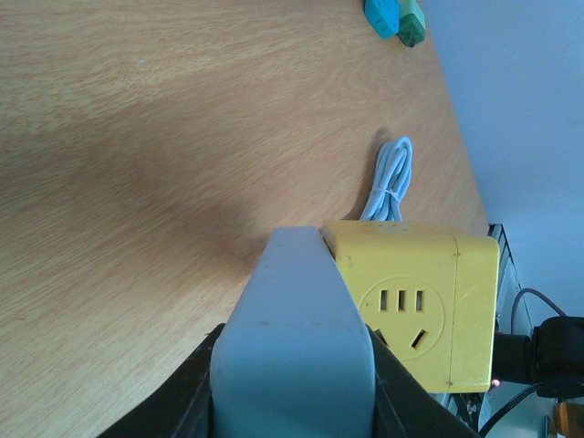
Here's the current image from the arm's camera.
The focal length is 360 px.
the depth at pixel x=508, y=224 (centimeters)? 71 centimeters
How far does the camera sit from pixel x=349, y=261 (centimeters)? 13 centimeters
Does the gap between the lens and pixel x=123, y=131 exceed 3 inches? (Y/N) Y
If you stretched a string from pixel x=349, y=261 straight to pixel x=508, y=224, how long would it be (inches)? 28 inches
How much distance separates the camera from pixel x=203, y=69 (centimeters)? 23 centimeters
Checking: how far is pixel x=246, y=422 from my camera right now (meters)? 0.06 meters
